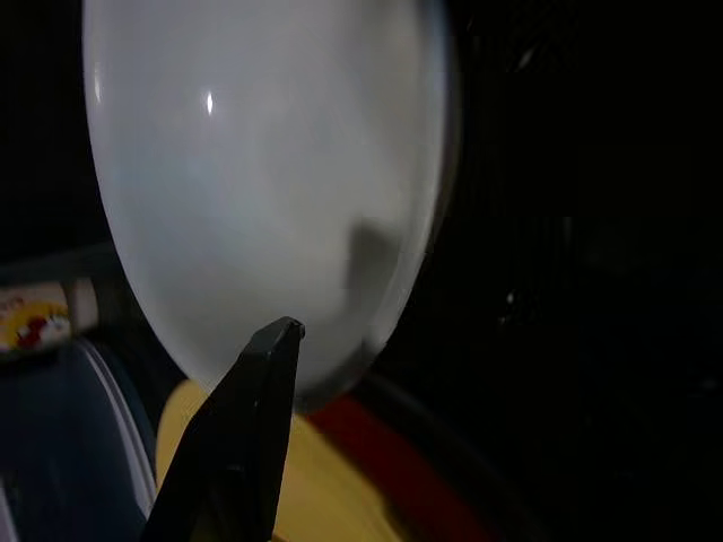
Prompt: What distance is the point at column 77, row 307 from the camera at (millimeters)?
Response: 388 mm.

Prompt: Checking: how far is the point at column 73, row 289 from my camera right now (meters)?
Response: 0.380 m.

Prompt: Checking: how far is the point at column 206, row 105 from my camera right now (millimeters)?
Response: 178 mm.

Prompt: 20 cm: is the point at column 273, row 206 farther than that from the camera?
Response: No.

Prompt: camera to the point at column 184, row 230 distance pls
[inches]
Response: 7.0 in.

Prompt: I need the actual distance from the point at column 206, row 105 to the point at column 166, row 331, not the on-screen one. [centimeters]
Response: 8.8 cm.

